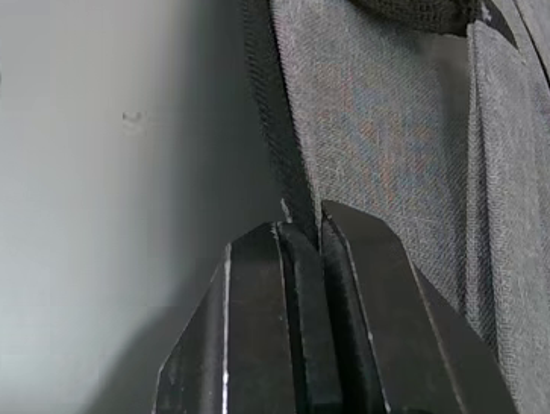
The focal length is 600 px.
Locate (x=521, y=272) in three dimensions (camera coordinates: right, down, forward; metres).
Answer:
(0.042, 0.011, 0.103)

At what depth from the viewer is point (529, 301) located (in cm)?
10.1

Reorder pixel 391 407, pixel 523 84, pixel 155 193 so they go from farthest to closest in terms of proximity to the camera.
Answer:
pixel 523 84 > pixel 155 193 > pixel 391 407

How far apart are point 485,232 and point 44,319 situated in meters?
0.07

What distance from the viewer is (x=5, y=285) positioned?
9.1 centimetres

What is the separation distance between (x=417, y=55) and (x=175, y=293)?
7.4 centimetres

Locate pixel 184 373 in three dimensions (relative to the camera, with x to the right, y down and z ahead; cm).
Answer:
(-1.0, 1.7, 6.3)

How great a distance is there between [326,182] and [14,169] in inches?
2.13

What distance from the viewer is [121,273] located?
0.327ft

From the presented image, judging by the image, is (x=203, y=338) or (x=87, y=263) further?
(x=87, y=263)

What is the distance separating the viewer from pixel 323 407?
0.06 metres

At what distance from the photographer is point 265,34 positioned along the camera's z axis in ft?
0.36

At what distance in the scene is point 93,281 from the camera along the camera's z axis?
0.318ft

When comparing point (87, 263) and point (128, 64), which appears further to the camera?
point (128, 64)

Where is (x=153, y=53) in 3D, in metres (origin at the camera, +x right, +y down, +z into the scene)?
(-0.027, -0.034, 0.131)

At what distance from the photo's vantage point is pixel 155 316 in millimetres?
98

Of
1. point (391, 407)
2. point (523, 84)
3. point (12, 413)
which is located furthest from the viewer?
point (523, 84)

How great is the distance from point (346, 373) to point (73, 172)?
2.53 inches

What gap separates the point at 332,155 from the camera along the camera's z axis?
0.10 m

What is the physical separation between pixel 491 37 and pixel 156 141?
83mm

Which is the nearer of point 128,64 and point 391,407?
point 391,407

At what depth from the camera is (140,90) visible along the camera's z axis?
0.12 metres
